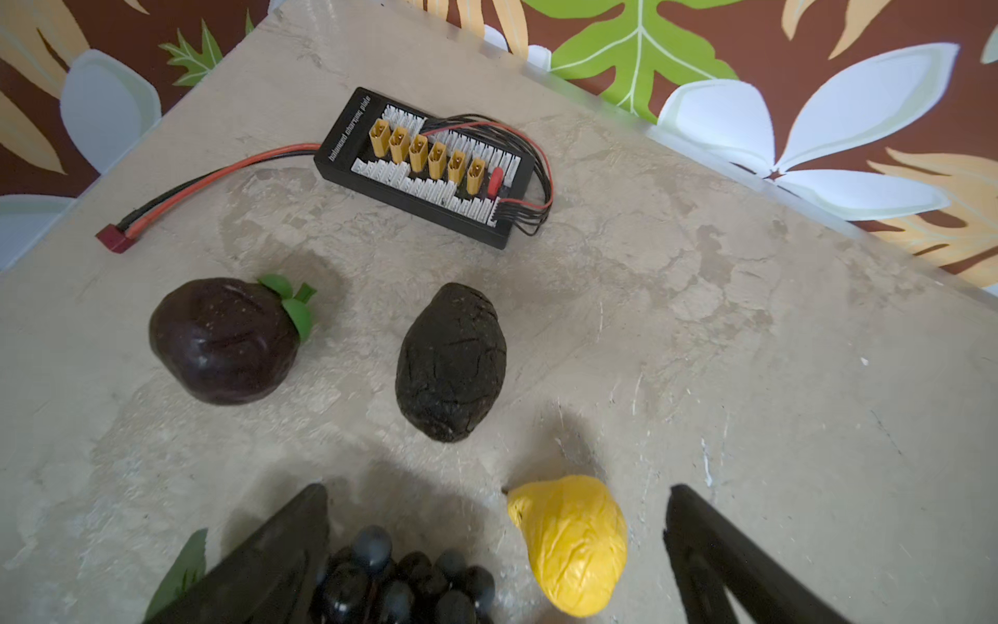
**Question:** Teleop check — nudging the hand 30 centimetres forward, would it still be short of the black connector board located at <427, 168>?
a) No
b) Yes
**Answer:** a

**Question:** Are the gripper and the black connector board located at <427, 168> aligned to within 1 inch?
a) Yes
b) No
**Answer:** b

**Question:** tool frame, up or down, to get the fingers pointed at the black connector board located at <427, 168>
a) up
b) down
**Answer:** a

